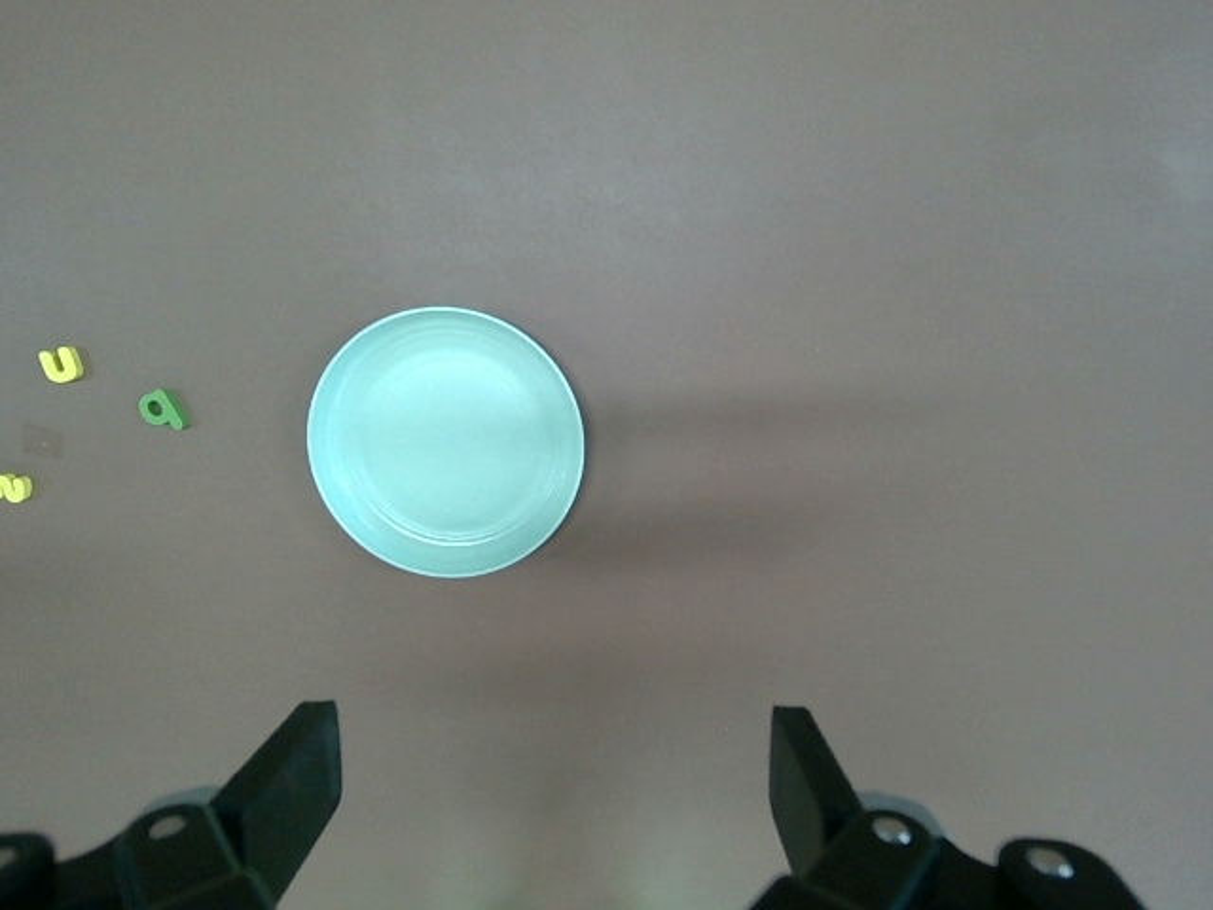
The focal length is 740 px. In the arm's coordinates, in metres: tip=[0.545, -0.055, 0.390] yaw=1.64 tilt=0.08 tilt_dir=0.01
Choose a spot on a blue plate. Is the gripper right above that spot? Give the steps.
Blue plate: pixel (444, 421)
Going straight down, the gripper lands at: (593, 434)
Error right in the picture ≈ -0.109 m
Error up in the picture ≈ 0.012 m
Picture right, in the arm's axes = (cos(yaw), sin(yaw)) = (cos(1.64), sin(1.64)) = (-0.069, 0.998)
Picture up, in the arm's axes = (-sin(yaw), cos(yaw)) = (-0.998, -0.069)
Move = error right × picture right + error up × picture up = -0.109 × (-0.069, 0.998) + 0.012 × (-0.998, -0.069) = (-0.004, -0.110) m
Goal = tip + move = (0.545, -0.055) + (-0.004, -0.110) = (0.541, -0.165) m
Distance to move = √((-0.004)² + (-0.110)²) = 0.110 m
Lined up (within 0.02 m)? 0.110 ≥ 0.02, so no
